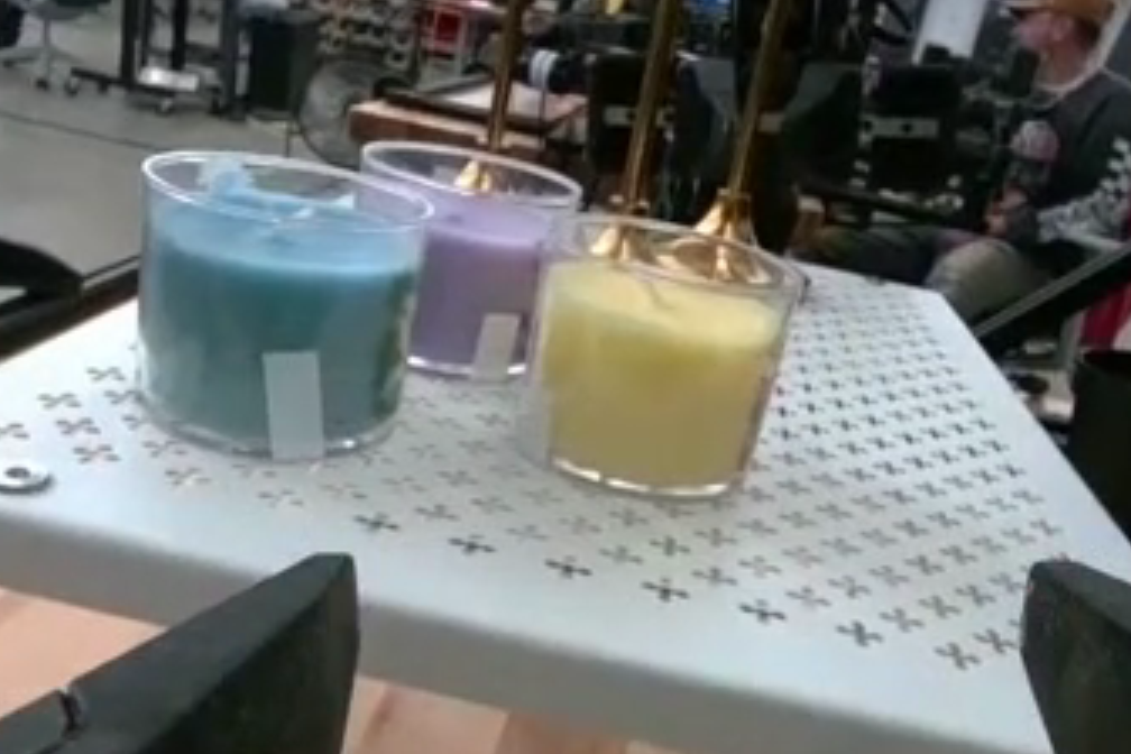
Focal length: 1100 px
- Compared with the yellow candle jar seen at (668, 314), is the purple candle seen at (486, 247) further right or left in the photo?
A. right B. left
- B
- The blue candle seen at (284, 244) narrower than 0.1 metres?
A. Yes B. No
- A
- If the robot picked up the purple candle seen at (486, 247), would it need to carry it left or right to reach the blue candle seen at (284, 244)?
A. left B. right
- A
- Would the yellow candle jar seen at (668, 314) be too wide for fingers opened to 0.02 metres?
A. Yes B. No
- A
